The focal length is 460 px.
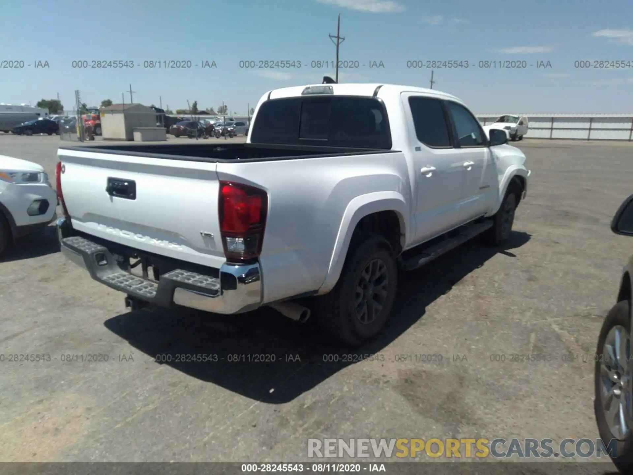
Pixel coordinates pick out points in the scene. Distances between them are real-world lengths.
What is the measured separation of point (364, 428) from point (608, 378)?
4.64ft

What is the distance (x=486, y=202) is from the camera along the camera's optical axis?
5816mm

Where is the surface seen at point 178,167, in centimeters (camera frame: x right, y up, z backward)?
(-84, 42, -281)

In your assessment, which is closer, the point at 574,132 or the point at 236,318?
the point at 236,318

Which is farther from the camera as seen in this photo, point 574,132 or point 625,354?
point 574,132

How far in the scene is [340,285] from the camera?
339cm

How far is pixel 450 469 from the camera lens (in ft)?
8.22

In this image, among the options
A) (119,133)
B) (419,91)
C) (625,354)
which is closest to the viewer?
(625,354)

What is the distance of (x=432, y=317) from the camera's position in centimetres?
431

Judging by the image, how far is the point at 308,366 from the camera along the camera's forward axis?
3.48 m

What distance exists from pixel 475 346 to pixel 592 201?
27.4ft

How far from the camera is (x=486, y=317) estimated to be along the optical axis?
4.33m

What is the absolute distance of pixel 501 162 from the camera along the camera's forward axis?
20.4ft

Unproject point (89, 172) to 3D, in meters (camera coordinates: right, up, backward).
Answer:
(-1.71, 0.49, -3.48)

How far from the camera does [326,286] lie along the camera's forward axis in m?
3.20

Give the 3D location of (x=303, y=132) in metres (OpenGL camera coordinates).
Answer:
(-0.14, 1.09, -4.79)

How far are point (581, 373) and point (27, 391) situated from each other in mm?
3940

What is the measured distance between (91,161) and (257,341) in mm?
1908

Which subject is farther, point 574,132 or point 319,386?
point 574,132

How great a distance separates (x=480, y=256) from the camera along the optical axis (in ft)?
20.4

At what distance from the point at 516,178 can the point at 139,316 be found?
5427 millimetres

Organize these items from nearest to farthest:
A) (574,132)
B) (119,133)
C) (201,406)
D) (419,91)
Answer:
(201,406) < (419,91) < (119,133) < (574,132)

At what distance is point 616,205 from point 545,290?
6512 mm
